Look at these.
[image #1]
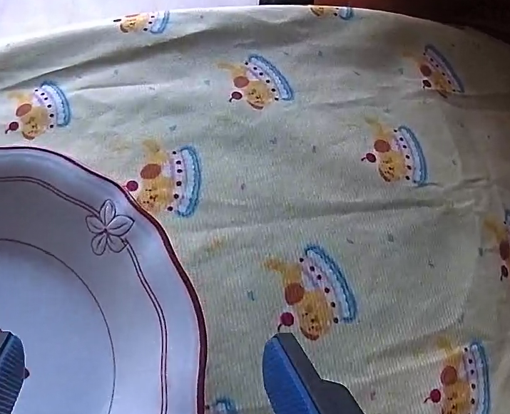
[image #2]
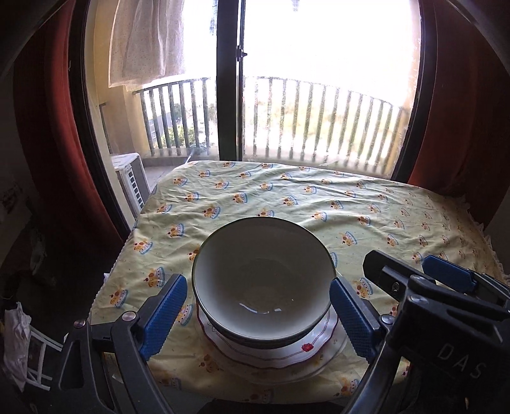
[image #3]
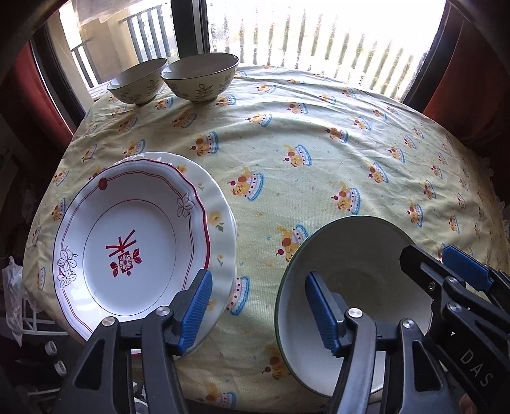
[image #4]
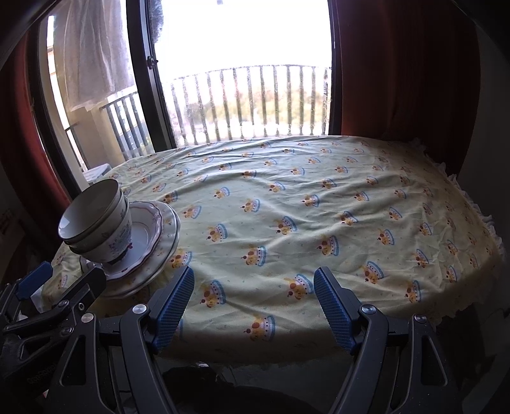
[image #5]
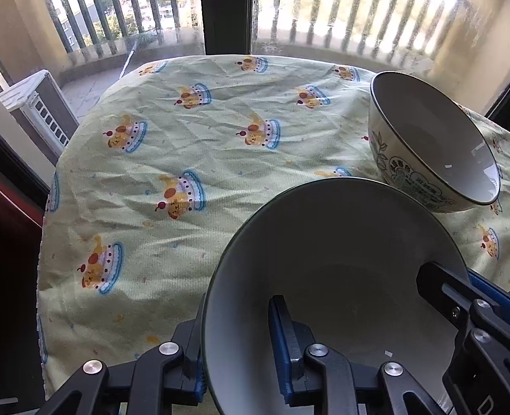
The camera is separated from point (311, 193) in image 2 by 49.5 centimetres.
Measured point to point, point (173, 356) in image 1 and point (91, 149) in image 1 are 11.4 centimetres apart.
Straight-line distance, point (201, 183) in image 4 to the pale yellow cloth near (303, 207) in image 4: 23.5 centimetres.
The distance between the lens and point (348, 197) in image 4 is 37.5 centimetres.
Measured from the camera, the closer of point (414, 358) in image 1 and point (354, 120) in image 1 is point (414, 358) in image 1.
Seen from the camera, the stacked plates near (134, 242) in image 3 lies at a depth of 15.7 centimetres.
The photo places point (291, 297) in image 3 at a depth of 10.6 centimetres.
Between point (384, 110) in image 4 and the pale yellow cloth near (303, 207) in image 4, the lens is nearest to the pale yellow cloth near (303, 207) in image 4.
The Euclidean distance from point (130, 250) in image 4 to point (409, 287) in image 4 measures 45.5 centimetres.
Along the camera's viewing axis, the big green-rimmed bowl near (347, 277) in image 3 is 13.8 centimetres out.
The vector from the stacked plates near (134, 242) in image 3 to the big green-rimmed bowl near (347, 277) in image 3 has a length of 18.8 centimetres.
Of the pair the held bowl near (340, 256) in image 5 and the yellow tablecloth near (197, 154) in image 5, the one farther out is the yellow tablecloth.
